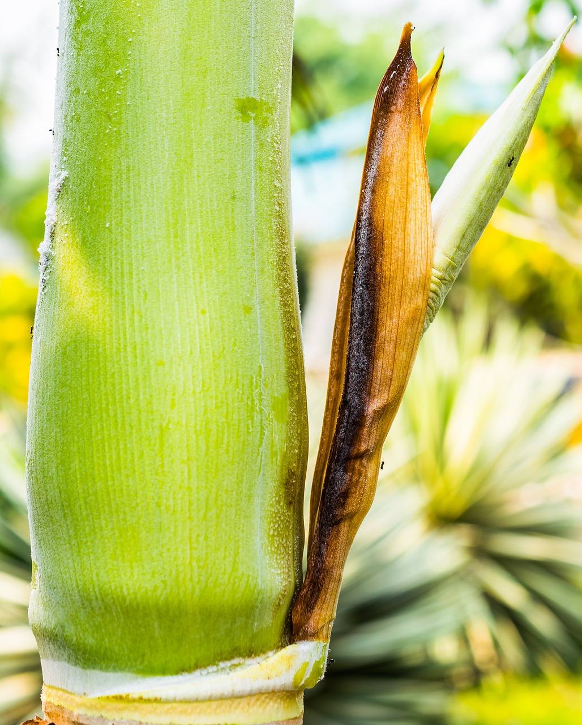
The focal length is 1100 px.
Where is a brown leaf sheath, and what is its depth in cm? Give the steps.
Pixel: (375, 333)
Endpoints: (323, 637), (410, 28)
Size in the image = sqrt((410 - 323)^2 + (637 - 28)^2) = 615 px
Actual size ≈ 26.7 cm
Distance from the camera = focal length * actual size / size in the image = 1100 * 26.7 / 615 = 47.8 cm
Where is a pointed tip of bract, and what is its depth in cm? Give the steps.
Pixel: (483, 176)
Endpoints: (424, 328), (574, 17)
Size in the image = sqrt((574 - 424)^2 + (328 - 17)^2) = 345 px
Actual size ≈ 15.2 cm
Distance from the camera = focal length * actual size / size in the image = 1100 * 15.2 / 345 = 48.5 cm
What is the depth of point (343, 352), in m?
0.497
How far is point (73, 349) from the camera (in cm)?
45.9
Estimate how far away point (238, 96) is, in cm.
47.1
